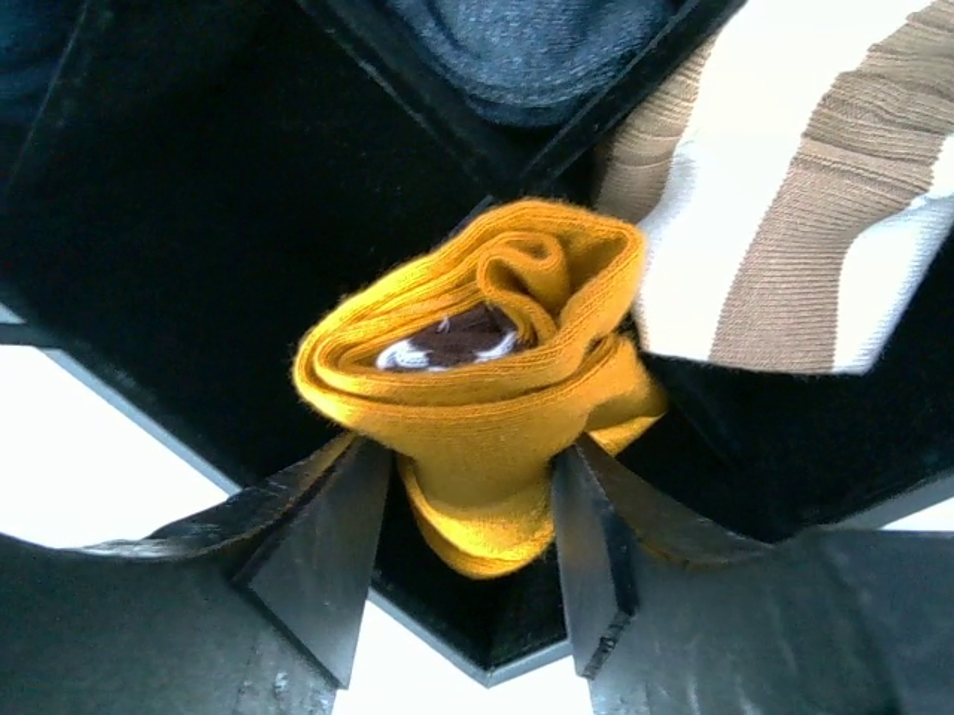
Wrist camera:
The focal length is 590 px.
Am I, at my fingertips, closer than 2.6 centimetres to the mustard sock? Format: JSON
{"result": false}
